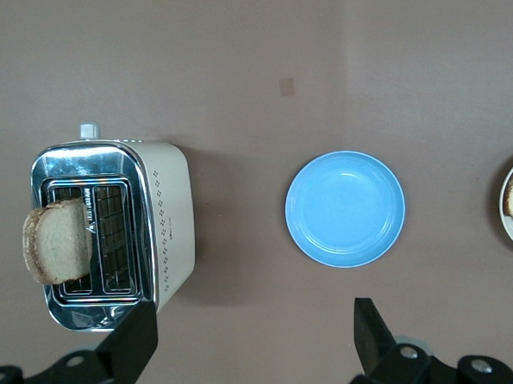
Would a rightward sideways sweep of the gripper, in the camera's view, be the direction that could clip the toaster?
no

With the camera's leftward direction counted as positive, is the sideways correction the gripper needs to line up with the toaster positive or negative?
positive

